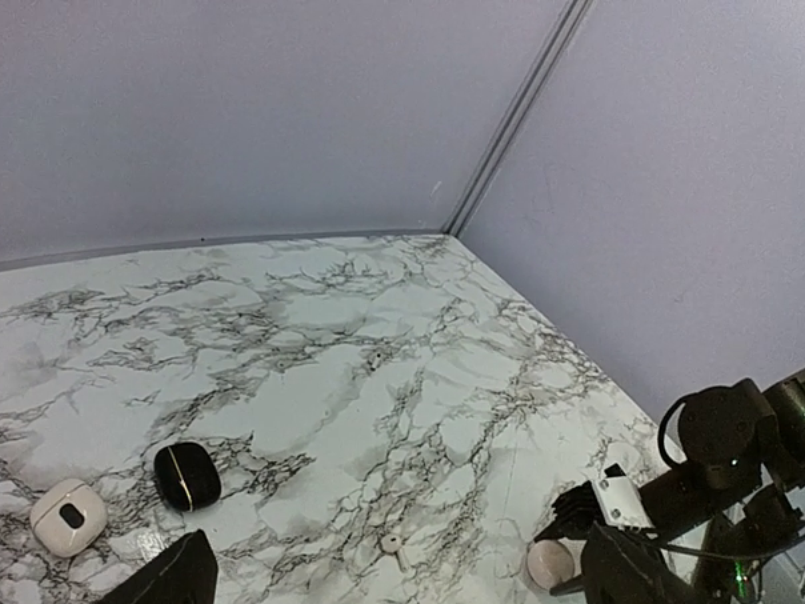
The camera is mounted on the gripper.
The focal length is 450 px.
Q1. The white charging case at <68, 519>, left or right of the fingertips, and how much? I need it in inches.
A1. 8.2 in left

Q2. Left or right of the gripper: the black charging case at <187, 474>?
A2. left

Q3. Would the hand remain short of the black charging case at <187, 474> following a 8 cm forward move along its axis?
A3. yep

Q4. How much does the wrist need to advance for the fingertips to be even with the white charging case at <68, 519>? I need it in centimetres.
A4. 8.4 cm

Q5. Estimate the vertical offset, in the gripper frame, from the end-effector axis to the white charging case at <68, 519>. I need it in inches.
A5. 4.5 in down

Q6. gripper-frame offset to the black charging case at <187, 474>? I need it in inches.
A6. 5.8 in left, 4.9 in down, 6.0 in forward

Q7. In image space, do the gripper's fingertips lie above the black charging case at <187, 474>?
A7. nope

